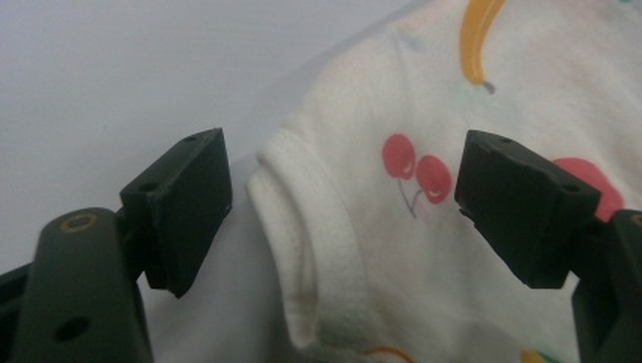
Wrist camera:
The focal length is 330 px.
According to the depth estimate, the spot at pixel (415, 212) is 9.5 centimeters from the camera.
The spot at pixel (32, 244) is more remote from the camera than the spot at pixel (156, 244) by 2.6 centimeters.
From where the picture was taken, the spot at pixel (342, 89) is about 9.4 centimeters away.
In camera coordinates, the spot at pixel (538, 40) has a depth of 11.7 centimeters.
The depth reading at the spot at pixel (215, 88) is 11.6 centimeters.
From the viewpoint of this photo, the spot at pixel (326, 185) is 7.8 centimeters away.
